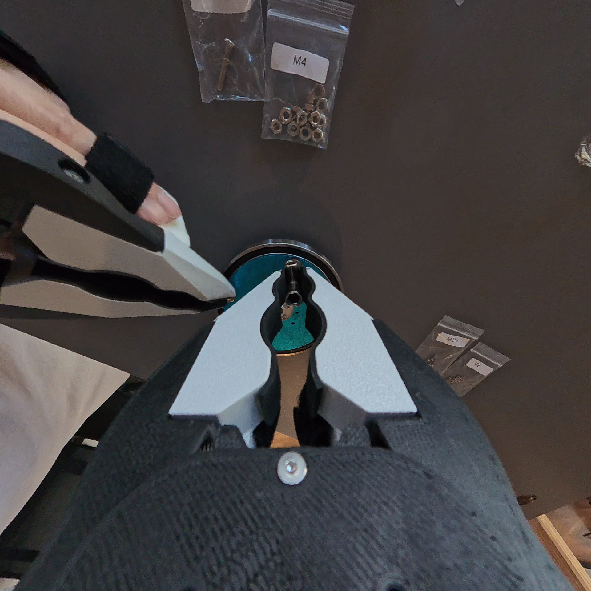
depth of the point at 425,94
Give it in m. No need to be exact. 0.14
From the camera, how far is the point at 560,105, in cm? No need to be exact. 14
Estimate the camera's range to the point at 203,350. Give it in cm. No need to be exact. 8
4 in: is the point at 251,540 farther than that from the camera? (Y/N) N
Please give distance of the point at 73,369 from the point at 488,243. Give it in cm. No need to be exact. 49
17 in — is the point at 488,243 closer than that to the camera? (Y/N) Y
